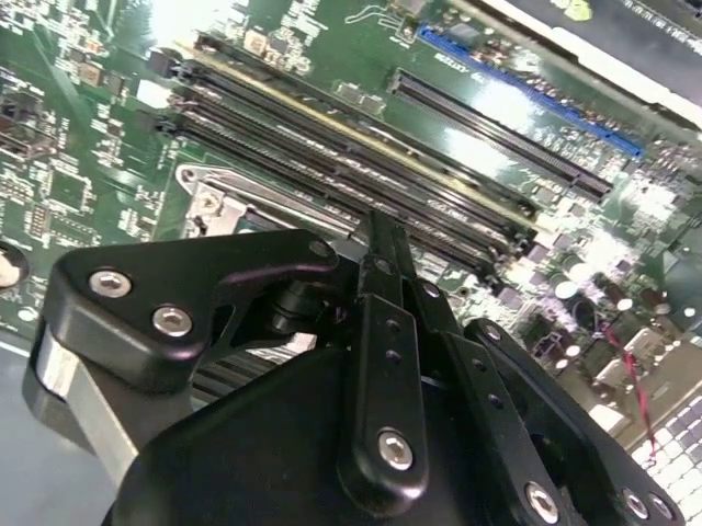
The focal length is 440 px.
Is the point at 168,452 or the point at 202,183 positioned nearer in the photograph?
the point at 168,452

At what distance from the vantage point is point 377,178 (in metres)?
0.172

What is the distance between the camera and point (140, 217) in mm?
187

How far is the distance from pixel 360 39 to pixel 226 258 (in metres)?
0.103

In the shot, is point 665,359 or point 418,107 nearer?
point 418,107

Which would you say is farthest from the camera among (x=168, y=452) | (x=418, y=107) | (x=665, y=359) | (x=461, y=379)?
(x=665, y=359)

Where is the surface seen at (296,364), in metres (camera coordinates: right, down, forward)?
(-0.010, 0.019, 0.080)

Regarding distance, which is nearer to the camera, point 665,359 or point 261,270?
point 261,270

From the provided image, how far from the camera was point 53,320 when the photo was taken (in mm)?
67

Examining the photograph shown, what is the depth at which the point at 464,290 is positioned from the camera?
0.194m

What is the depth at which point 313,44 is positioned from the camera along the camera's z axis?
6.05 inches

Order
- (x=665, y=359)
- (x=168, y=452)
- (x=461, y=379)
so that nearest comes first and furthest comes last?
(x=168, y=452) → (x=461, y=379) → (x=665, y=359)

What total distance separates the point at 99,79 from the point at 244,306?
12.6 centimetres

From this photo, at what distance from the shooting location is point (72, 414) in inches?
2.92

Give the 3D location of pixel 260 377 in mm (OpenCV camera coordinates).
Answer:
(-15, 20, 75)

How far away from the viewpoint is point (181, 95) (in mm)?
155

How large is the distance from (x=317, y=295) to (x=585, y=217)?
5.03 inches

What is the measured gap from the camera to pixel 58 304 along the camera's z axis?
6.6 cm

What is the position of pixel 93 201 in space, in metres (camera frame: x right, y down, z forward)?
(-0.110, -0.026, 0.185)

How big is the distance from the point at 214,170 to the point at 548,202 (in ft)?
0.445

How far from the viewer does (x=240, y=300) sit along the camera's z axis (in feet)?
0.301

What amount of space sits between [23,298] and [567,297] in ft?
0.842
